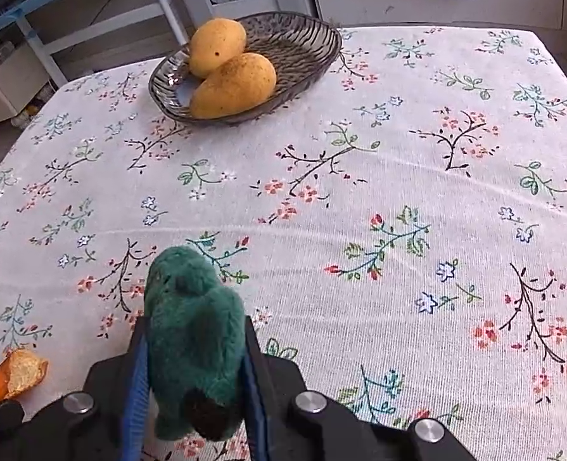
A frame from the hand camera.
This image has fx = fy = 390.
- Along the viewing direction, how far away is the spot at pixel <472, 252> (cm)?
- Somewhere near 16.6 cm.
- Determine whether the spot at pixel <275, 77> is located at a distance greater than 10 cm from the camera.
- yes
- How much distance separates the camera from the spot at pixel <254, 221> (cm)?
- Roughly 20.4 cm.
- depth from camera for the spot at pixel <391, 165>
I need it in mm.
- Roughly 208 mm.
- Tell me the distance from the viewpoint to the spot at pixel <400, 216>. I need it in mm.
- I'd estimate 187 mm.
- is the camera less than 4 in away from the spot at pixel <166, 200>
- no
